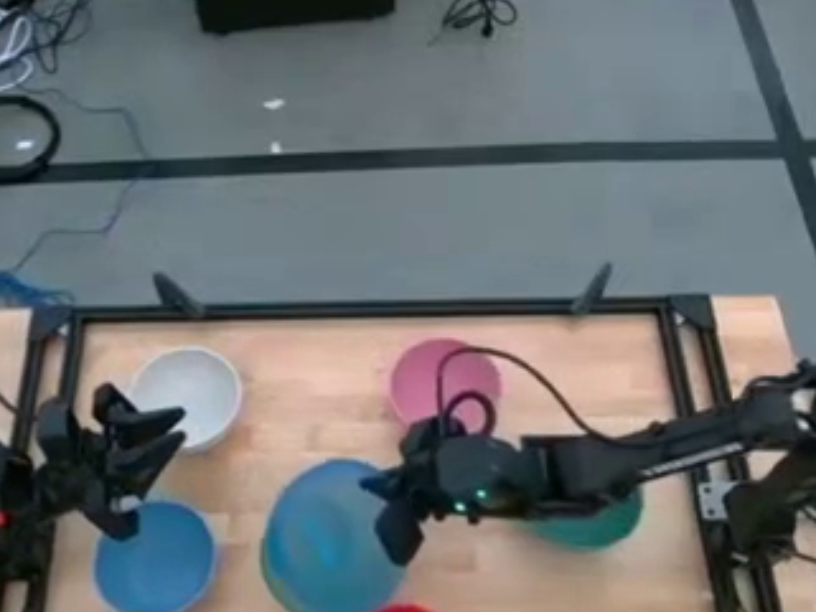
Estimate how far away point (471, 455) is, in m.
0.758
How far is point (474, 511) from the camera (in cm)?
83.8
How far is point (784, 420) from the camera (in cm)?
67.4
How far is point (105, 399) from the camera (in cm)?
86.2
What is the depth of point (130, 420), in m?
0.842
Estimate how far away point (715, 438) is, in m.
0.703
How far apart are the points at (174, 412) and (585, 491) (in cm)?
41.9
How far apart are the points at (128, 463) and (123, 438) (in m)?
0.070
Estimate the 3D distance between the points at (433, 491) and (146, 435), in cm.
30.9
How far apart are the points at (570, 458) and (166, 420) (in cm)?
41.1
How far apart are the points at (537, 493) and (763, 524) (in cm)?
29.7
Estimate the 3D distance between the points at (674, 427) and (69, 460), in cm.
57.7
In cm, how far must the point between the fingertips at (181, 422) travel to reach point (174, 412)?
1.9
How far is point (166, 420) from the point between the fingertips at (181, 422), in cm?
2.7
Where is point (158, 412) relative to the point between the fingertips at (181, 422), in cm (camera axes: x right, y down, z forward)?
-2.7, -1.1, 1.4
